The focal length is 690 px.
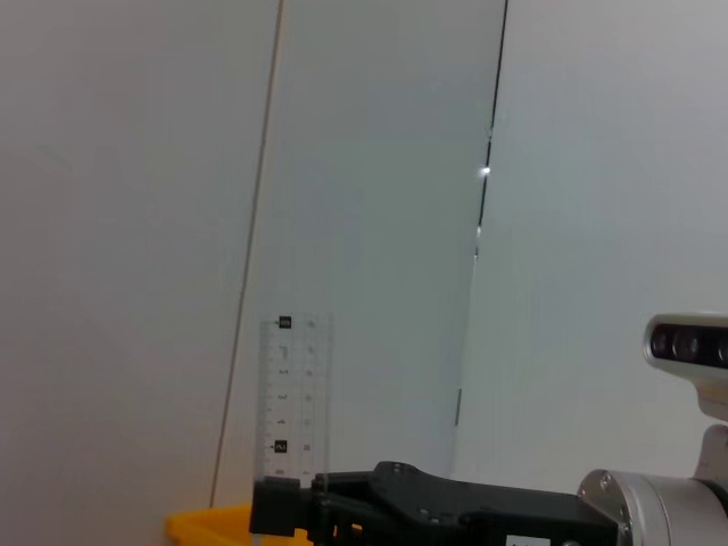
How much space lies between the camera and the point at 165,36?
420 mm

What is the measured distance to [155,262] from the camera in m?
0.428

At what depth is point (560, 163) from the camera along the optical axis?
0.800 meters

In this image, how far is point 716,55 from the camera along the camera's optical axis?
0.724 m

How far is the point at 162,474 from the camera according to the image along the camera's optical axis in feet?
1.472

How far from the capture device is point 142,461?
1.424 feet

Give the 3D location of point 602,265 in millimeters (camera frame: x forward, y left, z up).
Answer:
(765, -270, 11)

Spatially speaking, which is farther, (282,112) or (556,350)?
(556,350)

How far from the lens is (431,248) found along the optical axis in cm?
74.0

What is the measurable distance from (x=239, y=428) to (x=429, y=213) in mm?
326

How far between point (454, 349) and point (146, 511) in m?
0.459

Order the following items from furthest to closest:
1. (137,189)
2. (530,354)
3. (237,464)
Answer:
(530,354)
(237,464)
(137,189)

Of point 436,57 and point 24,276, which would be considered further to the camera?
point 436,57

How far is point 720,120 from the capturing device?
716 millimetres

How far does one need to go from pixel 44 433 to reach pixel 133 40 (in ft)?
0.740

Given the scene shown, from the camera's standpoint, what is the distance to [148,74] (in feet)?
1.352

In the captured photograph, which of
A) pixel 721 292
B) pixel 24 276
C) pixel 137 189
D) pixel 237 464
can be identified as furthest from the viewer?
pixel 721 292

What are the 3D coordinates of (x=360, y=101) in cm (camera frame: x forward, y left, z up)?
(60.0, -0.3, 15.0)

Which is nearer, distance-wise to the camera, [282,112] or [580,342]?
[282,112]

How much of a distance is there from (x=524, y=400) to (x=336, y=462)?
0.907ft

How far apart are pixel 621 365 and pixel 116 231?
55.7 centimetres

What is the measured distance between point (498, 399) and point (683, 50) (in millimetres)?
431

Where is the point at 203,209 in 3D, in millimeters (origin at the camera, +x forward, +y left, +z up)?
(457, 101, 43)
